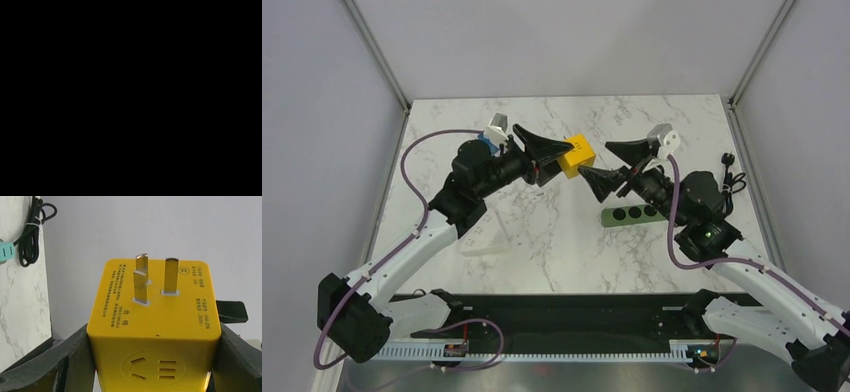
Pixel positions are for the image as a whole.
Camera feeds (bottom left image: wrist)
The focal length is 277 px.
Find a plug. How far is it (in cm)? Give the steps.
Pixel: (154, 337)
Edges: (87, 328), (220, 333)
Size in the image = √((220 − 87)² + (333 − 328)²) = 133 px
Real size ≈ 5.7 cm
Distance from the camera = focal length × real size / size in the image = 277 × 5.7 / 133 = 11.9 cm
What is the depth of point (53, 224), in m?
0.76
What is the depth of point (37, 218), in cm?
60.6
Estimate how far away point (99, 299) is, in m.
0.13
